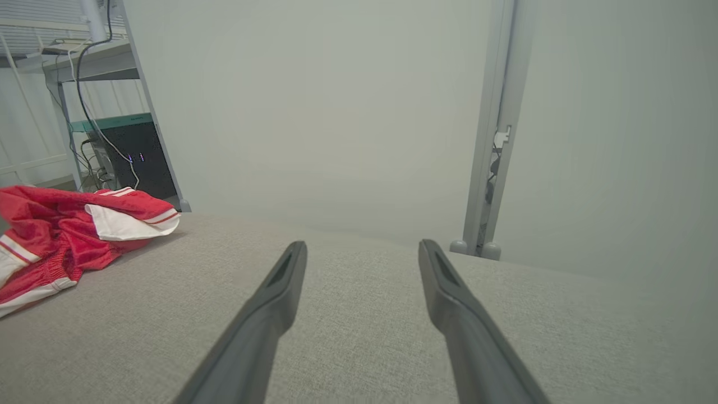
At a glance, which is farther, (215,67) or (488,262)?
(215,67)

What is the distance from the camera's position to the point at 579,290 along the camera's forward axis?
0.301 meters

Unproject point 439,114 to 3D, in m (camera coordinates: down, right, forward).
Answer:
(-0.225, 0.165, 0.564)

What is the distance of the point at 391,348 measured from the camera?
0.752 feet

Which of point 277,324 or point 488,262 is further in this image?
point 488,262

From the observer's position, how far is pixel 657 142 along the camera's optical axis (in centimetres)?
44.5

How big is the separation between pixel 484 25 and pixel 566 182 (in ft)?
1.074

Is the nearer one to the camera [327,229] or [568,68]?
[568,68]

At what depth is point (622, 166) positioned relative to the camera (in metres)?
0.480

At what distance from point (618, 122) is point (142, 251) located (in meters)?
0.797

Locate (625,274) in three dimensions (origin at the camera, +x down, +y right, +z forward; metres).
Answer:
(0.102, 0.547, 0.550)

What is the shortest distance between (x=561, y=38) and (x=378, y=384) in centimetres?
58.6

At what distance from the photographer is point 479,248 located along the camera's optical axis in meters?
0.663

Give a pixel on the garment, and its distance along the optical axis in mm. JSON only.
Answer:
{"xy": [67, 235], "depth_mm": 362}

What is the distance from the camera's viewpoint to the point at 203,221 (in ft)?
1.691

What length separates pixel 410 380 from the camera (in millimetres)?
203

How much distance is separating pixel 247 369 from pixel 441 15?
2.041 feet

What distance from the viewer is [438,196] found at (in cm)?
63.6
